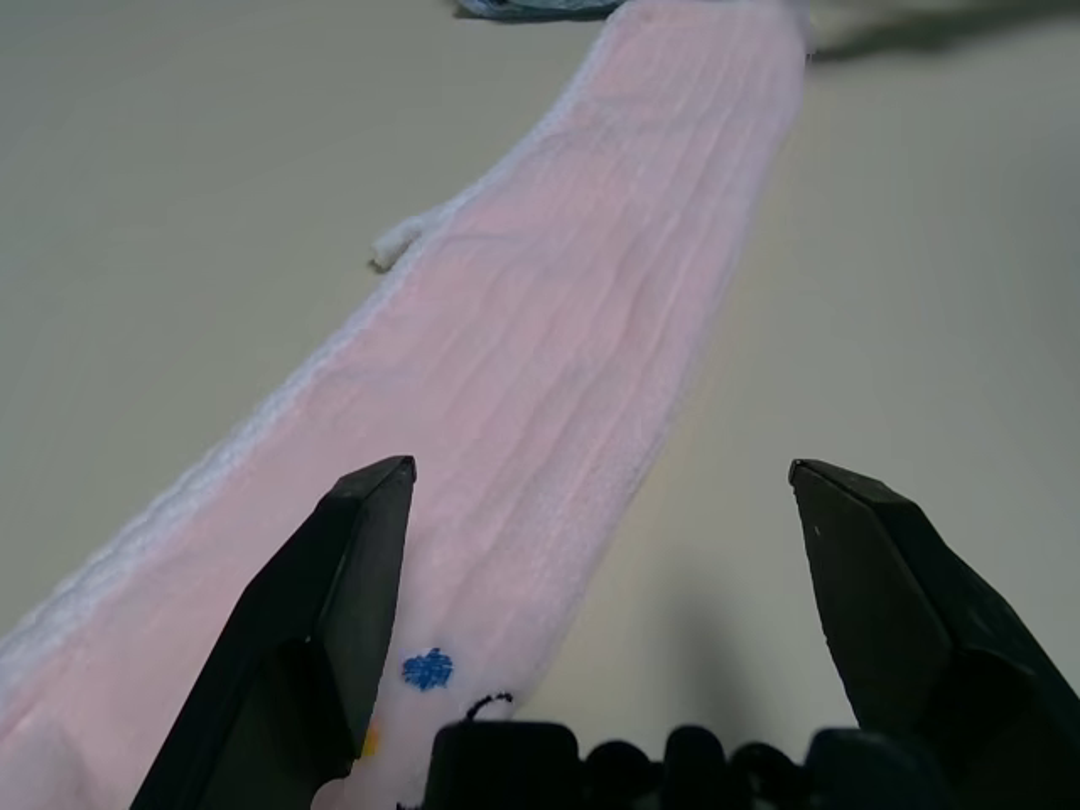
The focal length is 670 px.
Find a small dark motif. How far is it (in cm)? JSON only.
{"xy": [427, 669], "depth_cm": 15.6}
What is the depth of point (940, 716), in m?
0.074
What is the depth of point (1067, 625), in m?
0.159
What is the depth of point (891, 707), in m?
0.082
